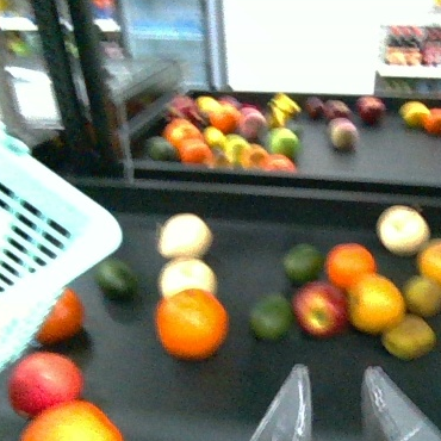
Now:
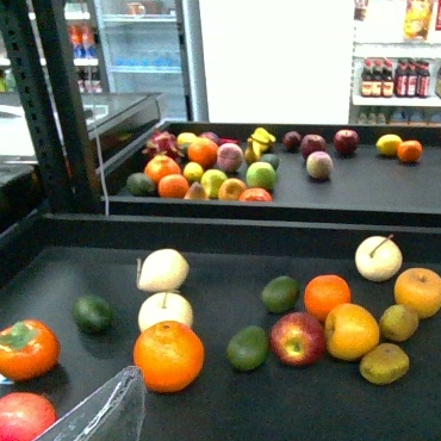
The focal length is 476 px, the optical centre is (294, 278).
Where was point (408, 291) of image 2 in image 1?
[434, 266]
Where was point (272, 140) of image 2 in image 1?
[296, 109]
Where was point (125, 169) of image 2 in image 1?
[148, 135]
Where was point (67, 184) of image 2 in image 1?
[90, 148]
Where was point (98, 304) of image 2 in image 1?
[120, 269]
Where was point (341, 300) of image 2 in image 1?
[365, 273]
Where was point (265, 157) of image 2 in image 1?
[288, 126]
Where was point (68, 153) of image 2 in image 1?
[93, 117]
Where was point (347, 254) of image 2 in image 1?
[371, 225]
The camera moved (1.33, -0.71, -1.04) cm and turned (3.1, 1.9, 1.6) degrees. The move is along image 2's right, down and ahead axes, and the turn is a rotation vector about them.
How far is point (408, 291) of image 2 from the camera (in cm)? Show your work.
In image 1: (434, 266)
Lens distortion: small
Corrected for the turn = (434, 266) rotated by (-3.1, -1.9, -1.6) degrees = (417, 288)
Disparity in x = 417 − 408 = 9 px, too small to triangulate
Depth by eye ≈ 82.3 cm
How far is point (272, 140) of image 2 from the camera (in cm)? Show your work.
In image 1: (296, 109)
Lens distortion: small
Corrected for the turn = (296, 109) rotated by (-3.1, -1.9, -1.6) degrees = (276, 138)
Disparity in x = 276 − 272 = 4 px, too small to triangulate
Depth by eye ≈ 178.3 cm
